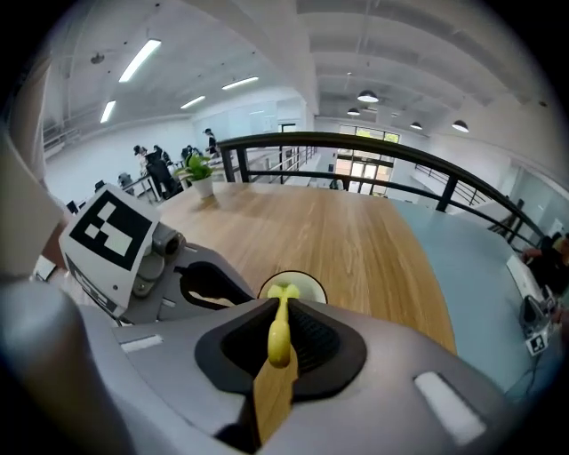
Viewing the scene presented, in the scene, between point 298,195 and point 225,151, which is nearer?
point 298,195

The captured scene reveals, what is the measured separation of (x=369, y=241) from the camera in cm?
34.5

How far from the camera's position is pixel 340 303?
219 mm

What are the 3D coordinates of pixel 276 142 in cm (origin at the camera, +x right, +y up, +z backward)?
(-4.8, 52.2, -71.8)

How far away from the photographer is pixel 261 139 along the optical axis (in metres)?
0.73

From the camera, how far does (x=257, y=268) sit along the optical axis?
0.29m

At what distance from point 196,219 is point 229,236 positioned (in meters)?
0.22

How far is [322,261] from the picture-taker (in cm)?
29.9

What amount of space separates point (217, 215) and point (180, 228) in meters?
0.15

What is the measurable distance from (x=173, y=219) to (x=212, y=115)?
261.30 inches

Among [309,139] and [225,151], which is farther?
[225,151]

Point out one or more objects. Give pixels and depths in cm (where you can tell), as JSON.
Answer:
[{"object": "dark railing", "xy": [355, 143], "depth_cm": 59.7}, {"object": "cup", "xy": [306, 286]}]

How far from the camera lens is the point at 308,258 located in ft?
1.01

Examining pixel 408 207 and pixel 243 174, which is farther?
pixel 243 174

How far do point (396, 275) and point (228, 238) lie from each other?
45.4cm

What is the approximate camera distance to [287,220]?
1.433ft

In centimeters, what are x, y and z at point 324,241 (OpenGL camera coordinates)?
(10.8, -3.2, -35.2)

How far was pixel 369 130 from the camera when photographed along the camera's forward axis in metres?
4.54
